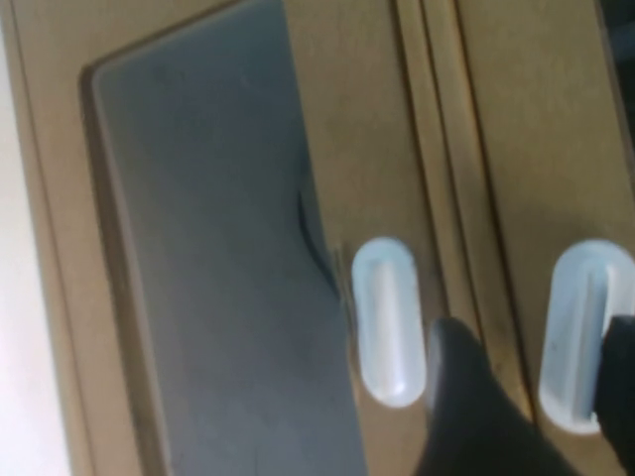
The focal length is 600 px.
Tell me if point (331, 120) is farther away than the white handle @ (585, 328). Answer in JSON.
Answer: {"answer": true}
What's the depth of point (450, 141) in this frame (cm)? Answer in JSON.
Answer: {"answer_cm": 14.1}
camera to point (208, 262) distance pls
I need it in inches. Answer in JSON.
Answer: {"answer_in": 7.1}
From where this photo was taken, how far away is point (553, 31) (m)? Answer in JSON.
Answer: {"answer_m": 0.132}
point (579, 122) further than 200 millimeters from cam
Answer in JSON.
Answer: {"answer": false}
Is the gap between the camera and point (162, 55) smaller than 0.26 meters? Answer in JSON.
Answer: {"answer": true}
